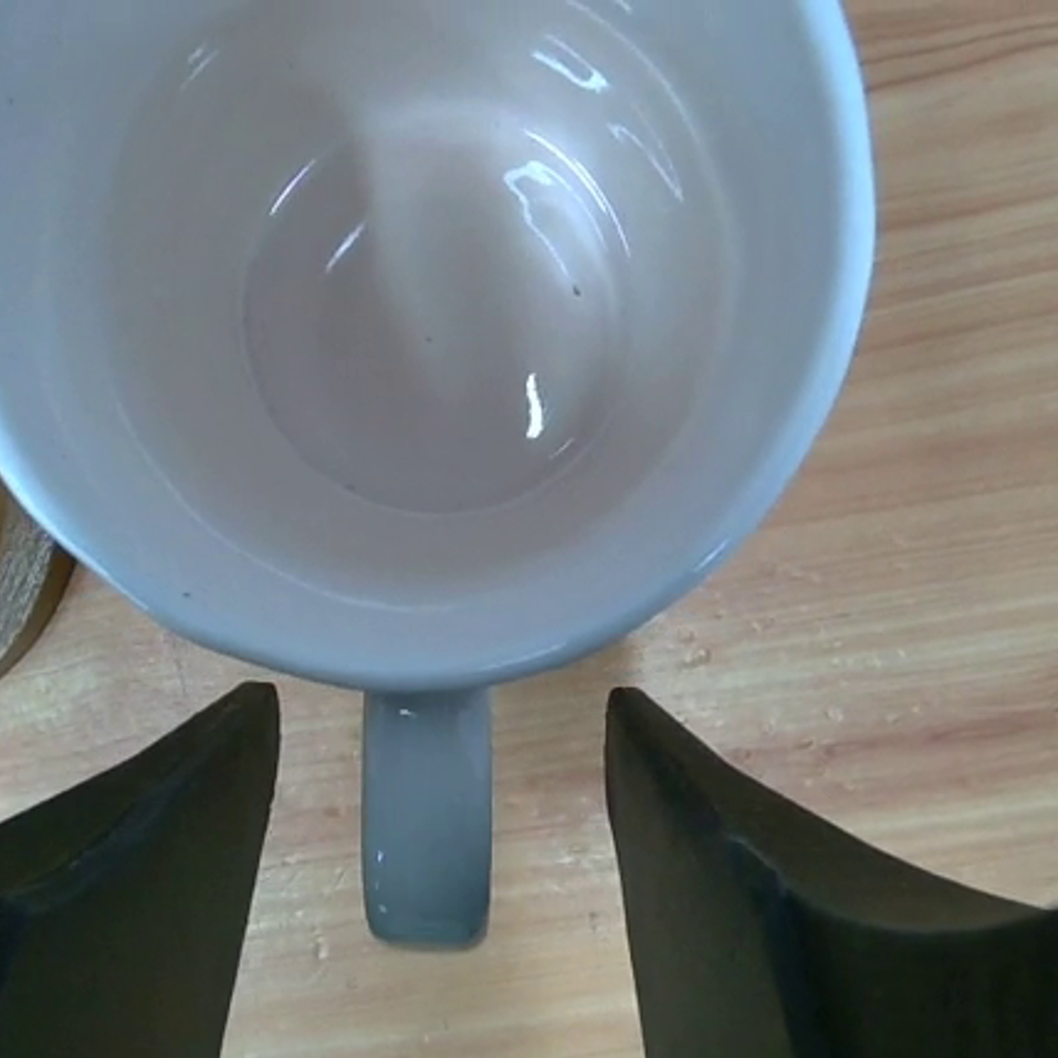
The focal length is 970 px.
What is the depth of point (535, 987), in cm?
19.9
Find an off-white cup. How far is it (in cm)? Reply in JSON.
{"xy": [401, 334], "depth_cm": 14.0}
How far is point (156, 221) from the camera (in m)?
0.11
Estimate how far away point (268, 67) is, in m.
0.11
